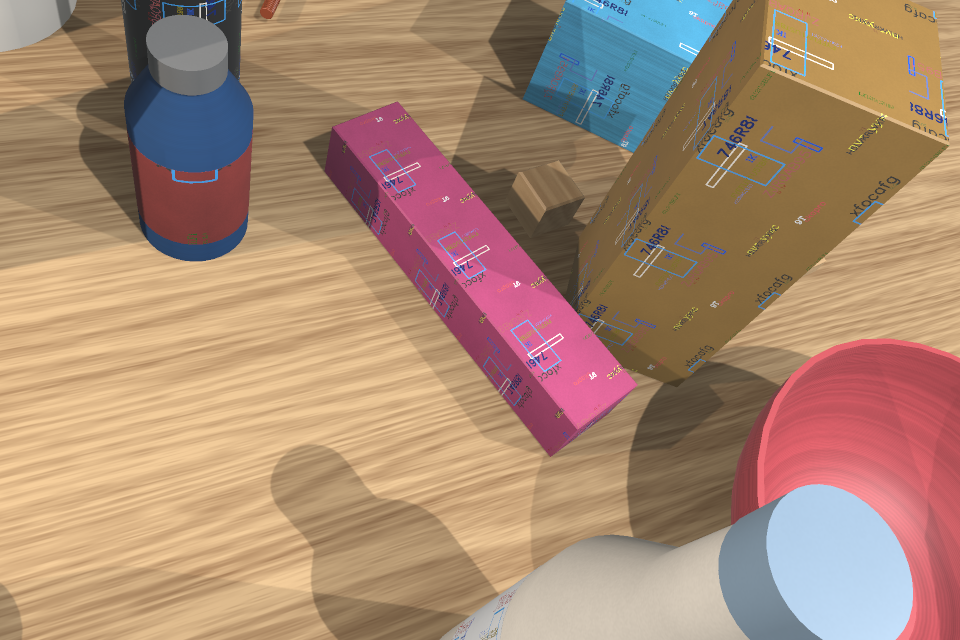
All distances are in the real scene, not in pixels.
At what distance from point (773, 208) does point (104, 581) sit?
0.30 metres

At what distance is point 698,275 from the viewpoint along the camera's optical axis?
1.194 feet

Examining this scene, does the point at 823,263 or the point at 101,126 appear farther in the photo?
the point at 823,263

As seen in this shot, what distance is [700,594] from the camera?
166 millimetres

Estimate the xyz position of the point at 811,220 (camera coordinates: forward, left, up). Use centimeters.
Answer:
(32.1, -13.0, 3.9)

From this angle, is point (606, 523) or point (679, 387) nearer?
point (606, 523)

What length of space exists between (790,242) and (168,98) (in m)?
0.26

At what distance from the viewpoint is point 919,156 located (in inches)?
11.19

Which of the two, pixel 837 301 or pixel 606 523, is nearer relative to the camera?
pixel 606 523

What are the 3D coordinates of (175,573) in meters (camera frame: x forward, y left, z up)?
(0.332, 0.123, -0.103)

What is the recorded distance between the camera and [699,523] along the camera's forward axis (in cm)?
40.7

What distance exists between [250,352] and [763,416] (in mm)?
236

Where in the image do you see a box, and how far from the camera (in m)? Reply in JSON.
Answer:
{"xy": [757, 173], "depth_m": 0.308}

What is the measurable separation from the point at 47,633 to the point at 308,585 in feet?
0.32

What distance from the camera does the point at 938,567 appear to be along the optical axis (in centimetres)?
42.2

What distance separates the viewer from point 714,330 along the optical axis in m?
0.39

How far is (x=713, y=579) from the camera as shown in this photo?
163 millimetres

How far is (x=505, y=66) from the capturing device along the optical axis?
1.744ft
